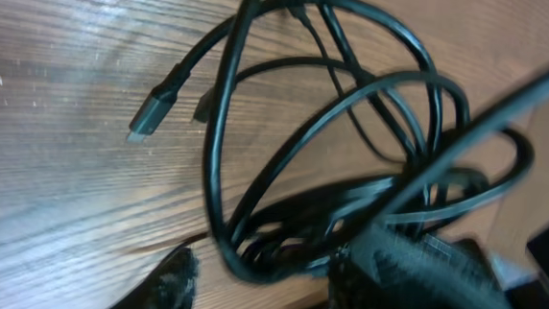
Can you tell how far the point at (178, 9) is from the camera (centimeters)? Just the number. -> 21.9
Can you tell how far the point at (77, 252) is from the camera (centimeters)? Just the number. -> 22.8
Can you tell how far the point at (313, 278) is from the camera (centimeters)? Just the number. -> 40.9
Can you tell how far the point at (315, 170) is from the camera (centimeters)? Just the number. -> 35.1
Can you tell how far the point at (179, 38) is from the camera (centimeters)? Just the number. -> 22.6
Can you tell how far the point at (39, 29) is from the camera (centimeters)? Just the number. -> 17.9
